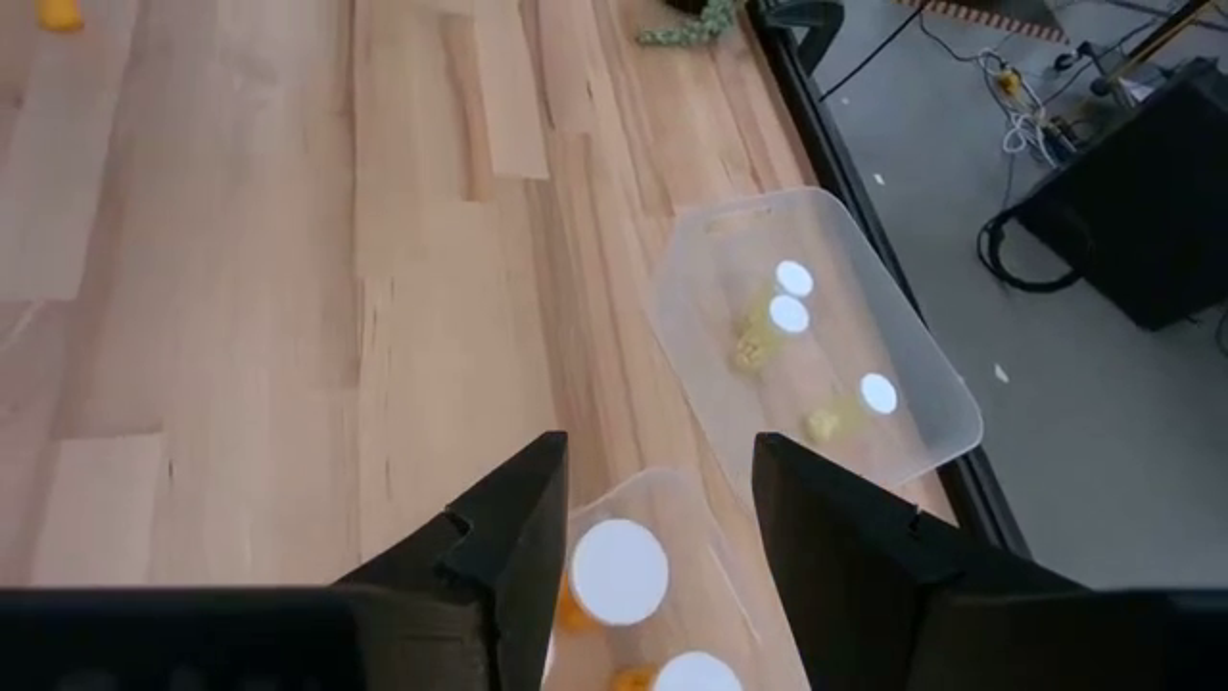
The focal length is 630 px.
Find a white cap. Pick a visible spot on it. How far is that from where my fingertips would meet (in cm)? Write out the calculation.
Where the fingertips would meet: at (672, 455), depth ≈ 10.9 cm
White cap: at (622, 572), depth ≈ 27.6 cm
Forward = object depth - fingertip depth = 27.6 - 10.9 = 16.7 cm
Right of the fingertips ≈ -0.6 cm
Down from the fingertips ≈ 8.0 cm
Total distance = √(forward² + right² + down²) = √(16.7² + (-0.6)² + 8.0²) = 18.5 cm
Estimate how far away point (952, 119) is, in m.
2.430
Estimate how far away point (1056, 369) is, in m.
1.880
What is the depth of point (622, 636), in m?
0.332
